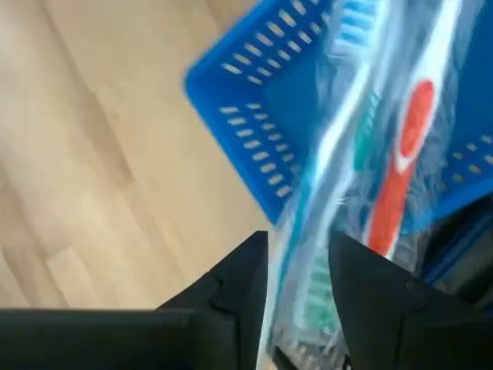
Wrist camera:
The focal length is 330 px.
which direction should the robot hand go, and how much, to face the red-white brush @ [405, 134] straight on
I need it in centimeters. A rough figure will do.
right 4 centimeters; up 3 centimeters
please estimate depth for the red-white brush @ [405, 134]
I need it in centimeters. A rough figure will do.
around 13 centimeters
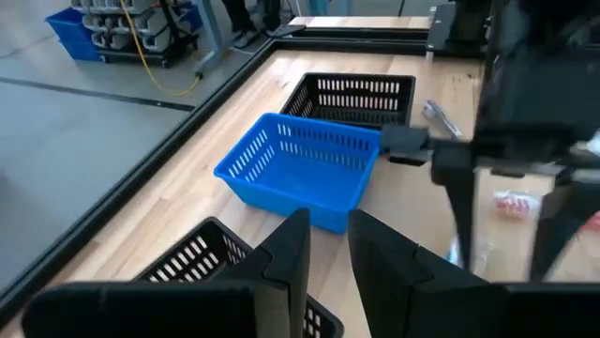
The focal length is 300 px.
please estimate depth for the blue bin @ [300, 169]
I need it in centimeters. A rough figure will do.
around 38 centimeters
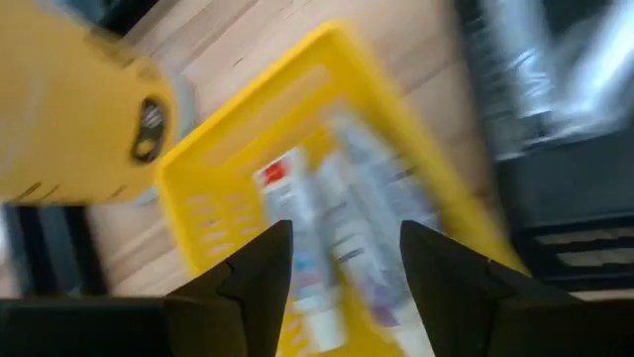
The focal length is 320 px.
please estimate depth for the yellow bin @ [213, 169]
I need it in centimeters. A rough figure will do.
around 17 centimeters
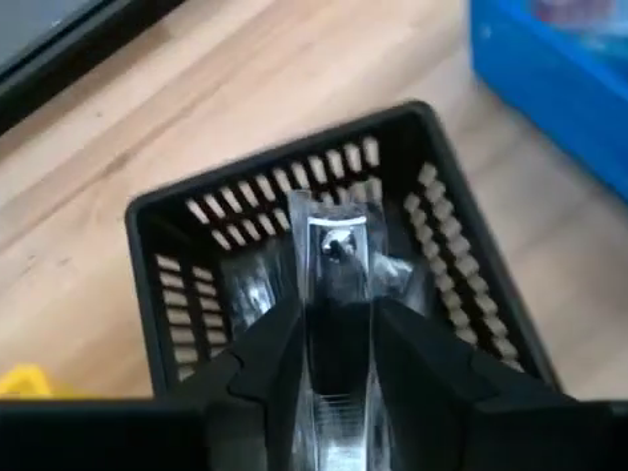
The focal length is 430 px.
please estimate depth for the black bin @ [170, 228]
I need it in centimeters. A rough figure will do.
around 16 centimeters
